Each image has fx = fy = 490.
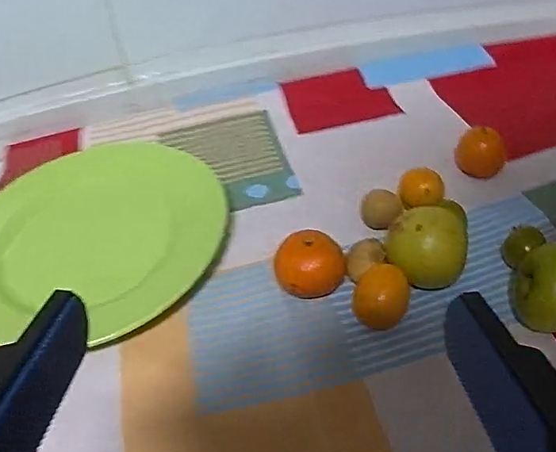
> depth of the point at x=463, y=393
23.0 cm
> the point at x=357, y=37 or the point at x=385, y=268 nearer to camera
the point at x=385, y=268
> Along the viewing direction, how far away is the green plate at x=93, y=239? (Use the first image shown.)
34.5 cm
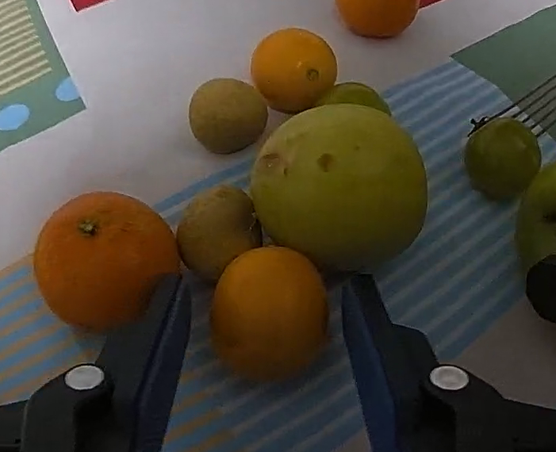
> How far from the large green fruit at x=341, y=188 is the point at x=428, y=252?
5.4 cm
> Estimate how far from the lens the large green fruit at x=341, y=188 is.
11.8 cm
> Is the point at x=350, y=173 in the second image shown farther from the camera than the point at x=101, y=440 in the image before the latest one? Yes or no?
no
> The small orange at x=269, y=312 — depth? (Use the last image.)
11.4 cm
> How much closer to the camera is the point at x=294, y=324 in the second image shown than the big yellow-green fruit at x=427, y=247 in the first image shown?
14.6 cm
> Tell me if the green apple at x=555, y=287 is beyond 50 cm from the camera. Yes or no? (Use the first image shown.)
no
